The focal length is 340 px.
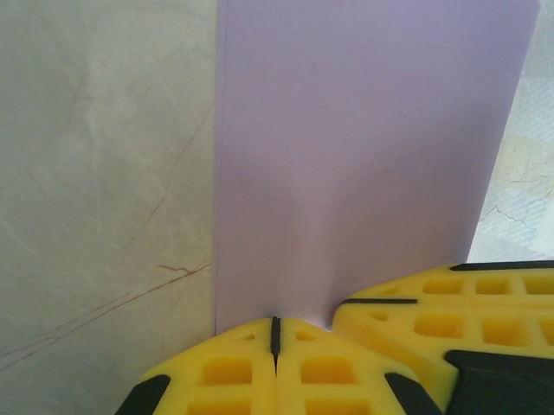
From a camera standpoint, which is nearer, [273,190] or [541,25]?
[273,190]

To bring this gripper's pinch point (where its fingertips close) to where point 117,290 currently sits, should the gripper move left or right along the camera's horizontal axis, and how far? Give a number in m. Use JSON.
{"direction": "left", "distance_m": 0.029}

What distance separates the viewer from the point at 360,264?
10.4cm

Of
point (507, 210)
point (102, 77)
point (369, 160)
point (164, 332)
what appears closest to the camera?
point (102, 77)

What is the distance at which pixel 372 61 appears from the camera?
0.269ft

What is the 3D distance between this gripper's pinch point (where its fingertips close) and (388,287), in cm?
3.9

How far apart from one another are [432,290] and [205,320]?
0.218ft

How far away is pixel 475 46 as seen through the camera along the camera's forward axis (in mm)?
105

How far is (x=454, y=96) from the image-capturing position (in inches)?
4.18

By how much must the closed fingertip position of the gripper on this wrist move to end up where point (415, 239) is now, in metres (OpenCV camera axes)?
(0.050, -0.024, 0.026)

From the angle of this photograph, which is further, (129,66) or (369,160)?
(369,160)

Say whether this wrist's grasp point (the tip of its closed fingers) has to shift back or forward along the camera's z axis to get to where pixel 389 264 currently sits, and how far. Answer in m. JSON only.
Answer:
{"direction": "forward", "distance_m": 0.020}

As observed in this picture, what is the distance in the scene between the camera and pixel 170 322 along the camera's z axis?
0.072 meters

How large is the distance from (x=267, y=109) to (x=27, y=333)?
0.191 ft

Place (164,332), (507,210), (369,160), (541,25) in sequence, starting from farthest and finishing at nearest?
(507,210)
(541,25)
(369,160)
(164,332)

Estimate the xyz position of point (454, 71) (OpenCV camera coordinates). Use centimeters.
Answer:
(5.5, -4.2, 10.2)

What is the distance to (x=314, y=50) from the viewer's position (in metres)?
0.071

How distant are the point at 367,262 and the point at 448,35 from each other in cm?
7.0

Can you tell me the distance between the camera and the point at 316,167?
8.2 centimetres

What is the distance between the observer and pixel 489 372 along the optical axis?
0.199 feet

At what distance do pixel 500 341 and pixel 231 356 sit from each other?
0.060m

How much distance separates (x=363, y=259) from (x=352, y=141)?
0.038m

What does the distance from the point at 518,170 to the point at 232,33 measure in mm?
182

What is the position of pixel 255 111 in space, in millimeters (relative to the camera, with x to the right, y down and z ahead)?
(-3, -19, 68)

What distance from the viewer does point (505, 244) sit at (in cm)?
20.5

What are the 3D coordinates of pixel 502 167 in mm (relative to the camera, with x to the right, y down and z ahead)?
(110, -20, 161)

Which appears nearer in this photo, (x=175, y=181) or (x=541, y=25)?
(x=175, y=181)
